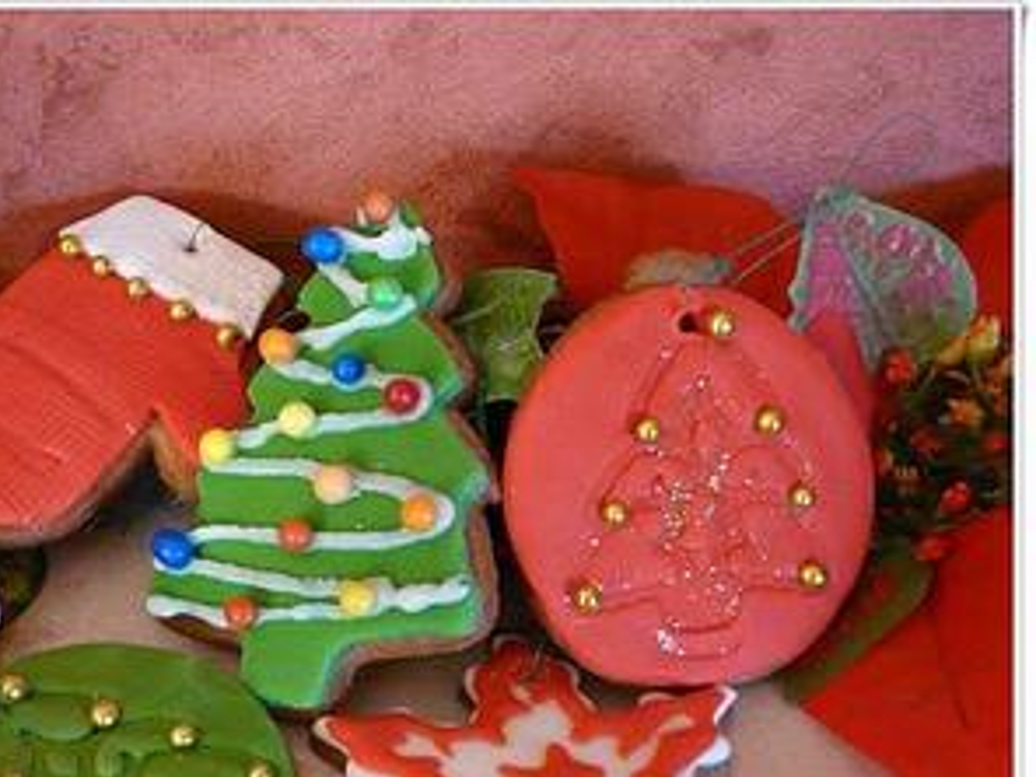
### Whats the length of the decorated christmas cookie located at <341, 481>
0.10 meters

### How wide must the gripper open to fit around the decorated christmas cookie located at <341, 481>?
0.06 meters

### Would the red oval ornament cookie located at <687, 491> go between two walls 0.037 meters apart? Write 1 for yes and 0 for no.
0

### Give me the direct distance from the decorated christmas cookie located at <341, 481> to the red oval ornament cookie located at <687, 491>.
0.07 meters

